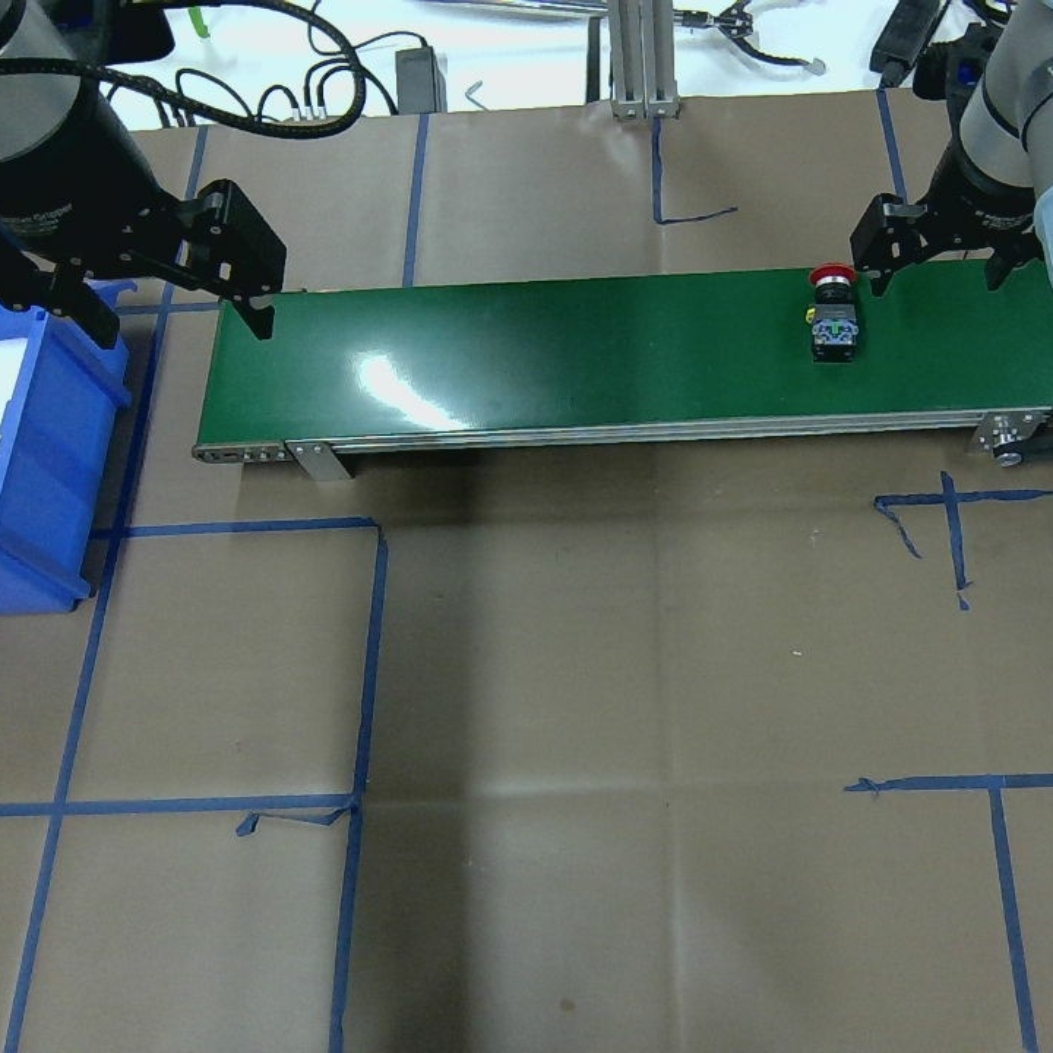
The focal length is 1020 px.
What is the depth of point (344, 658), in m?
0.84
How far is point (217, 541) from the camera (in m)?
0.90
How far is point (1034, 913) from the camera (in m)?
0.74
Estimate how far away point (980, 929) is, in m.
0.74
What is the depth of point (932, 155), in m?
1.03
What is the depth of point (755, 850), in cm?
76.7
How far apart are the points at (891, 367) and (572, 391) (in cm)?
26.8
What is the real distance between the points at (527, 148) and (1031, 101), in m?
0.65
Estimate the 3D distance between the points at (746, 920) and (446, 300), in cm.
56.8
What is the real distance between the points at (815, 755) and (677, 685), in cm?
12.0
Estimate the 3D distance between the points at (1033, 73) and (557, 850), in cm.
59.7
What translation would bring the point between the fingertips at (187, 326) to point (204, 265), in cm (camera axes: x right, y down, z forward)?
3.6, -1.9, -6.4
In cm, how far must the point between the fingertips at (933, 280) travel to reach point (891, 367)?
8.6
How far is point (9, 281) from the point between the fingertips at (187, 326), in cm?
9.0
